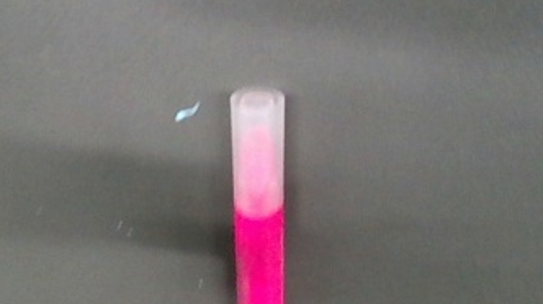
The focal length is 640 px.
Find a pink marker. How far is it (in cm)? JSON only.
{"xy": [257, 110], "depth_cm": 18.1}
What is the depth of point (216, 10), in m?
0.173
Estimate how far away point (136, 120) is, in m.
0.191
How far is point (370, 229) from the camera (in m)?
0.200
